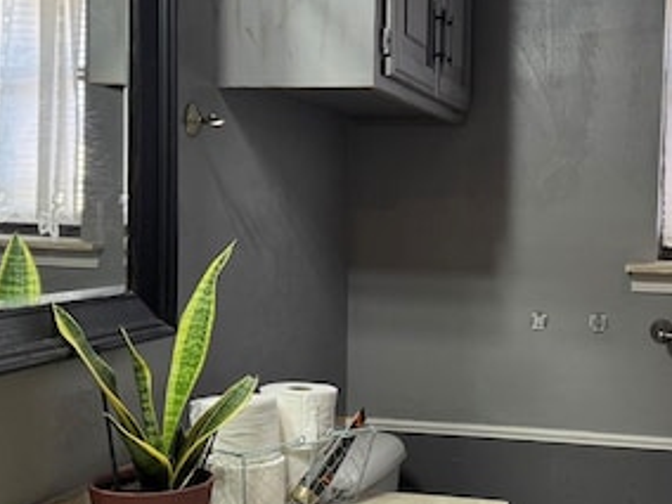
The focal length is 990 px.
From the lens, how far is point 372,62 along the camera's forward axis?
1834mm

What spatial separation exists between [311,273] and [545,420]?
72 cm

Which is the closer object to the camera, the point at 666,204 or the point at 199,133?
the point at 199,133

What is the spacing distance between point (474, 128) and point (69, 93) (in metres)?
1.30

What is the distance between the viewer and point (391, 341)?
2.64m

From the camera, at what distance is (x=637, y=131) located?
2430 mm

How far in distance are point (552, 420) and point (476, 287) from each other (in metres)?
0.40

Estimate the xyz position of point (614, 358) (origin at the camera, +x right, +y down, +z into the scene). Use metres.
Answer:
(0.71, 0.27, 2.46)

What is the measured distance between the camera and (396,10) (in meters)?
1.90

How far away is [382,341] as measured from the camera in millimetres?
2649

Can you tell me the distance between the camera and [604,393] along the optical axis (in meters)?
2.47

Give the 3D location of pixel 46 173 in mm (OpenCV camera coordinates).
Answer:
(-400, -108, 1451)

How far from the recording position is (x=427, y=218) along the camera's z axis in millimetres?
2607

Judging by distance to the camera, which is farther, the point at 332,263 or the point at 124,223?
the point at 332,263

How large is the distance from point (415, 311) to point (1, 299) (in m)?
1.42

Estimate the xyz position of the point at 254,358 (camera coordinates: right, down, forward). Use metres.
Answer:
(-0.16, 0.22, 2.07)

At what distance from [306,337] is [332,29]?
80 centimetres

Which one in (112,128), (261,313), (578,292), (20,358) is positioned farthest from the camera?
(578,292)

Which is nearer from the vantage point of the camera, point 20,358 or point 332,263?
point 20,358

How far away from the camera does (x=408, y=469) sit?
2.64 metres

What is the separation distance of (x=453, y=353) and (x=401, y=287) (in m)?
0.22

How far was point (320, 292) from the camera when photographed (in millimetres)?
2451

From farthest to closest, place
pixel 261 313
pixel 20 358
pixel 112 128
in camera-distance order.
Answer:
pixel 261 313 → pixel 112 128 → pixel 20 358
